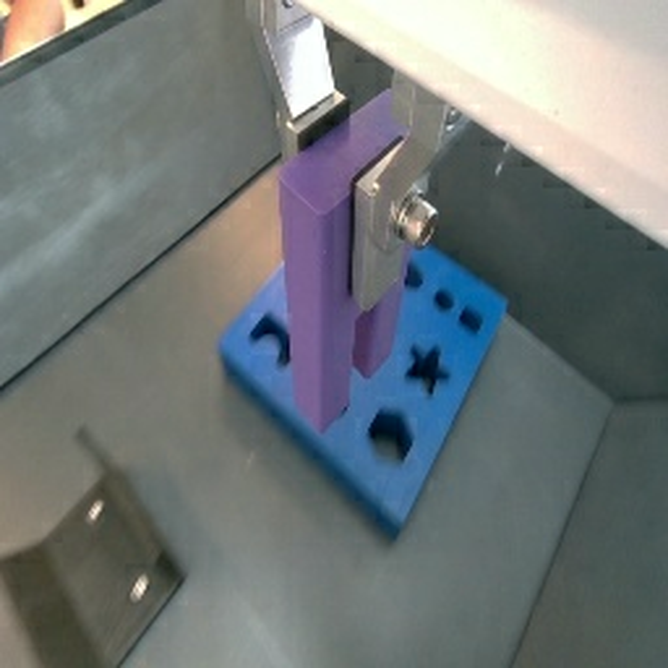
Q1. Please tell me the depth of the board at (264, 348) as seen from the camera.
[A] 5.9 inches [B] 10.0 inches [C] 16.7 inches
A1. [C]

Q2. is the block at (327, 275) nearer to camera compared to point (536, 382)
[A] No [B] Yes
A2. [B]

Q3. What is the range offset of point (152, 645) behind point (319, 337)?
[A] 0.9 inches [B] 8.1 inches [C] 3.9 inches [D] 1.9 inches
A3. [B]

Q4. Point (207, 197) closer than 15 inches to the lens?
[A] No [B] Yes
A4. [A]

